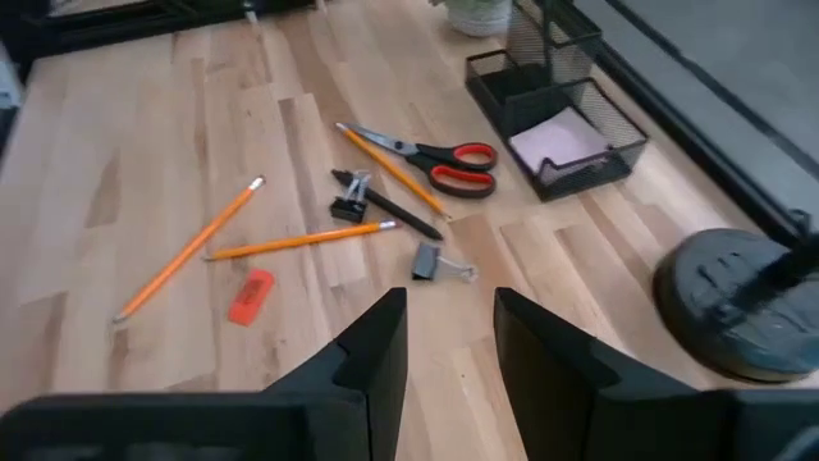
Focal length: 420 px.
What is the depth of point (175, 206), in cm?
42.1
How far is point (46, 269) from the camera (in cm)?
38.2
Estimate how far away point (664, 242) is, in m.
0.38
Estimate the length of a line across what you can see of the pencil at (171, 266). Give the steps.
True size ≈ 18.3 cm
Edge pixels: (117, 321), (262, 176)
Size in the image = √((262 − 117)² + (321 − 176)²) = 205 px
